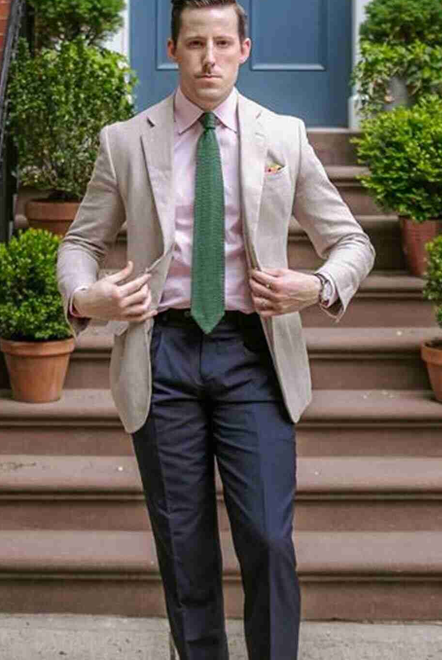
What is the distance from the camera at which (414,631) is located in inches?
188

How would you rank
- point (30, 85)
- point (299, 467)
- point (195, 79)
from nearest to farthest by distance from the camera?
1. point (195, 79)
2. point (299, 467)
3. point (30, 85)

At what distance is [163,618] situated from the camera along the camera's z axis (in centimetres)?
490

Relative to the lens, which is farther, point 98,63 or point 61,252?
point 98,63

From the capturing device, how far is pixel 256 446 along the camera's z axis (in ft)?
11.2

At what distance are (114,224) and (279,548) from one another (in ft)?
3.00

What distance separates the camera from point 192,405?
136 inches

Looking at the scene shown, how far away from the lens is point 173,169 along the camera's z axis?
3.41m

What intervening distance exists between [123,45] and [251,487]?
180 inches

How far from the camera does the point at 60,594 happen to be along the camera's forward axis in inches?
194

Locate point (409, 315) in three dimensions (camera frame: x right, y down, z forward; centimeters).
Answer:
(84, -6, 626)

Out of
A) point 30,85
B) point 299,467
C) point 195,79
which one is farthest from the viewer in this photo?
point 30,85

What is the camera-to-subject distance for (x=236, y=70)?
11.3 ft

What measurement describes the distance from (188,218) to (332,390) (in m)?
2.61

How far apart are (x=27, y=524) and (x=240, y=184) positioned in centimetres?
231

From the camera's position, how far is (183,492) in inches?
137

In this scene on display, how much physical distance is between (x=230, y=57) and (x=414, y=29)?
12.7 feet

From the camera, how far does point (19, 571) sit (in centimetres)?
492

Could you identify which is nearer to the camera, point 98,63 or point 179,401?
point 179,401

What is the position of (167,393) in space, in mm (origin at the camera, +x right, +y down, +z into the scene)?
(-131, 155, 3432)

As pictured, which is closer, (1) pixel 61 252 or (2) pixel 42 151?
(1) pixel 61 252

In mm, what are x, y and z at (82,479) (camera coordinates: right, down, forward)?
(-520, 561, 5280)

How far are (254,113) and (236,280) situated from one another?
1.39 ft
